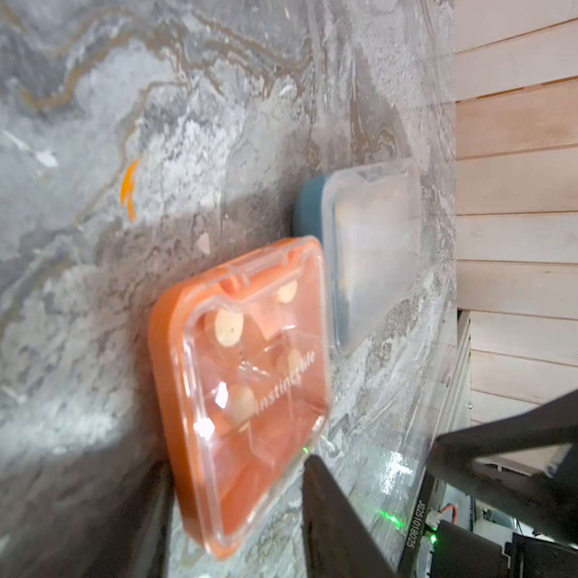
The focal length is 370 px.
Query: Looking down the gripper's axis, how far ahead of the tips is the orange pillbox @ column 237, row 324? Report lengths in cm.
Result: 1.5 cm.
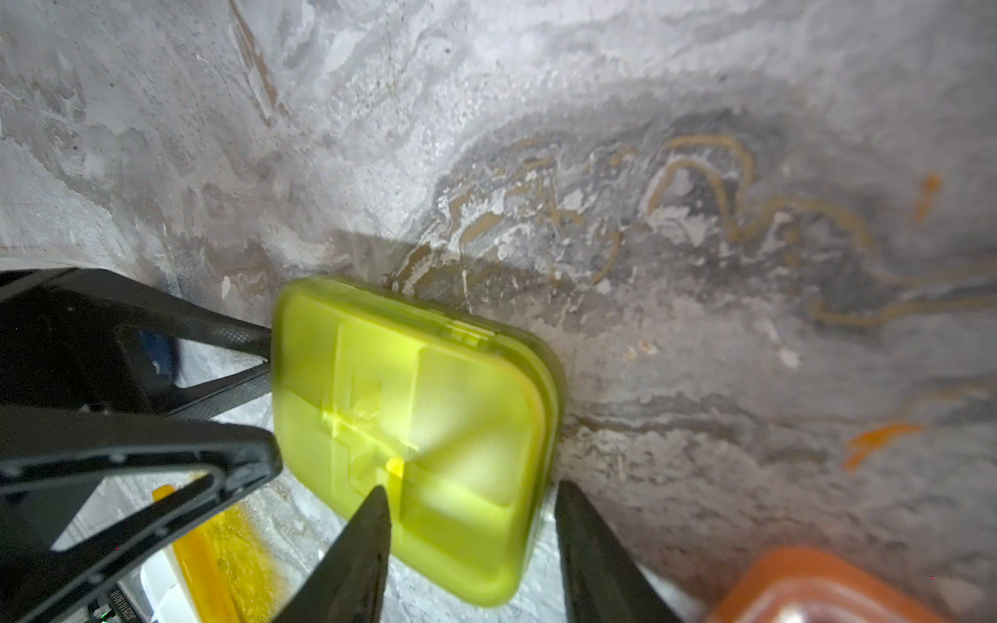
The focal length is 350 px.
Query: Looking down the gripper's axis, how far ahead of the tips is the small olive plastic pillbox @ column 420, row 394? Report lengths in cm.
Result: 0.8 cm.
